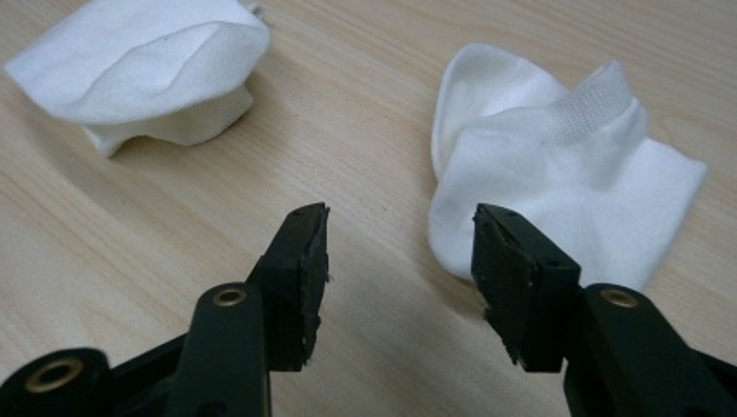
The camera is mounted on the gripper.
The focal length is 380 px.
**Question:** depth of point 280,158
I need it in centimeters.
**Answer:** Approx. 14.6 centimeters

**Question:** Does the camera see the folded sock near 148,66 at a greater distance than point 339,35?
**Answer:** No

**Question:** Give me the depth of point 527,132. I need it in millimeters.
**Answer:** Approx. 130 millimeters

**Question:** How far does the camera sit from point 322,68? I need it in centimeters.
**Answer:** Approx. 16.9 centimeters

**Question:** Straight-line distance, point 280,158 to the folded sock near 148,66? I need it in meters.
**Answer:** Approx. 0.052 meters

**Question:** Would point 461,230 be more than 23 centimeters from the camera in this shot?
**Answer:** No

